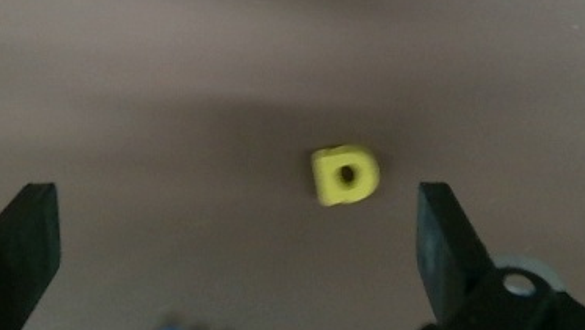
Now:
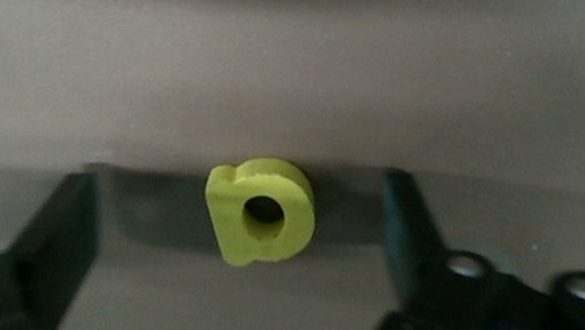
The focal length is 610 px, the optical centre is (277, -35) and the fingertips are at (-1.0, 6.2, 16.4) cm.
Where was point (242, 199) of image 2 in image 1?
[335, 167]
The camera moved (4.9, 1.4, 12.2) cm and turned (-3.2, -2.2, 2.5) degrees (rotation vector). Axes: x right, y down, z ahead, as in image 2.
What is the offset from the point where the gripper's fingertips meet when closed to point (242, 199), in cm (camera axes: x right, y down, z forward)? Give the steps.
In image 1: (335, 167)
Lens distortion: small
With the camera's turn undone = (335, 167) rotated by (3.2, 2.2, -2.5) degrees = (366, 128)
Parallax in x = 366 - 242 = 124 px
Pixels from centre = 366 - 277 = 89 px
Depth = (focal length * move right - pixels from centre * move ahead) / parallax = (610 * 4.9 - 89 * 12.2) / 124 = (2989 - 1085.8) / 124 = 1903.2 / 124 = 15.3 cm
Right of the camera = (x - centre x) * depth / focal length = (242 - 277) * 15.3 / 610 = -0.9 cm
Down from the camera = (y - centre y) * depth / focal length = (199 - (-35)) * 15.3 / 610 = 5.9 cm
From the fingertips = (right, down, depth) - fingertips = (-0.9, 5.9, 15.3) - (-1.0, 6.2, 16.4) = (0.1, -0.3, -1.1) cm
Would the fingertips close on that exact spot? yes
